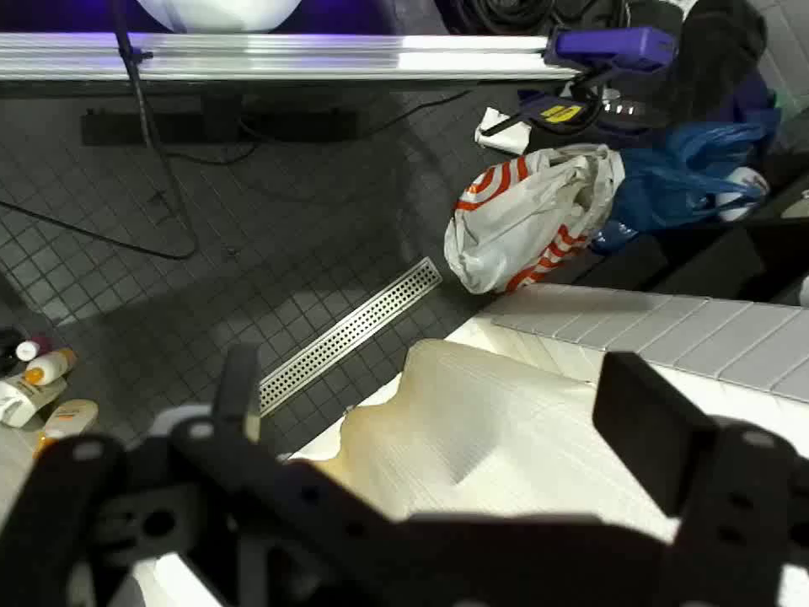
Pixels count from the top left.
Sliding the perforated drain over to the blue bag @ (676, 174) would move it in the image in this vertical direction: up.
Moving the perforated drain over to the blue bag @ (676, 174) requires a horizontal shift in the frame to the right.
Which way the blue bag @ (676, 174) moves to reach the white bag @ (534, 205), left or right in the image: left.
